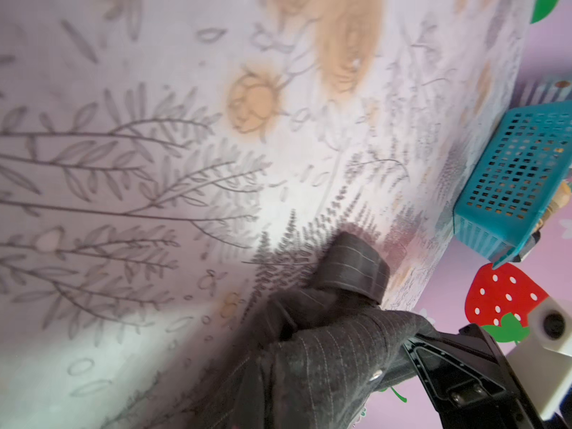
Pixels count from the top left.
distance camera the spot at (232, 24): 6.4 centimetres
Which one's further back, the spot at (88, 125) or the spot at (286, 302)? The spot at (286, 302)
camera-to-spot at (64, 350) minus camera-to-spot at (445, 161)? -22.2 centimetres
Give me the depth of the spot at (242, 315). 11.2 centimetres
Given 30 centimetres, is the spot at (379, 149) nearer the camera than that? Yes
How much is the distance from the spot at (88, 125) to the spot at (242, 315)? 9.1 centimetres
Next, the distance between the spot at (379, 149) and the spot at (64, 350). 16.7 centimetres
